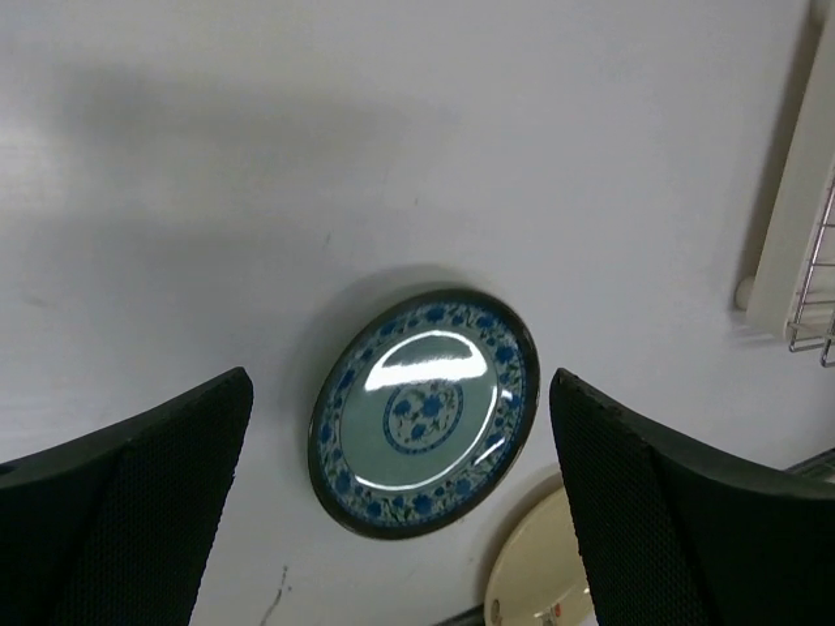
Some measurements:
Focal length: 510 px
Still short of the blue patterned plate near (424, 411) after the jaws advance 9 cm straight ahead? Write 1 for yes and 0 for no. 0
I need to line up with the blue patterned plate. How far sideways? Roughly is fine. right by 1 cm
